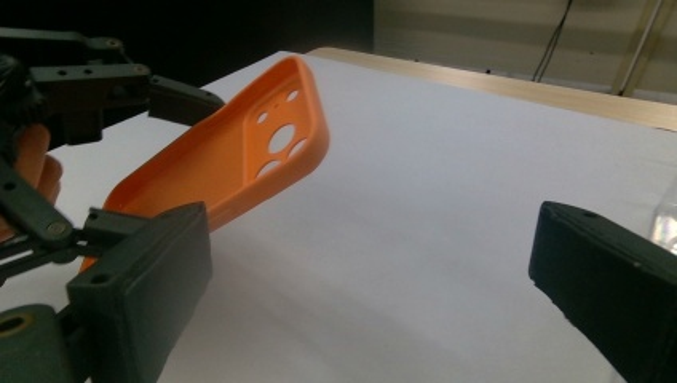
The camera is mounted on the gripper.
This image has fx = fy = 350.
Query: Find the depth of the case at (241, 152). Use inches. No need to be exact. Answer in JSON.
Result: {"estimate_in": 7}
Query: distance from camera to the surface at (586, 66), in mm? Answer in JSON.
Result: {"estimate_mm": 1239}
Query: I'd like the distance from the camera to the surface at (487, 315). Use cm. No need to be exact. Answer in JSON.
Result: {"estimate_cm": 20}
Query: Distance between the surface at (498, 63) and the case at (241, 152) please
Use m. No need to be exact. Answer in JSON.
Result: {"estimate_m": 1.51}
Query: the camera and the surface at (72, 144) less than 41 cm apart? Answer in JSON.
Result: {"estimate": true}
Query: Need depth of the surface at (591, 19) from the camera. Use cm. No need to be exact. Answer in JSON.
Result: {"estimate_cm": 116}
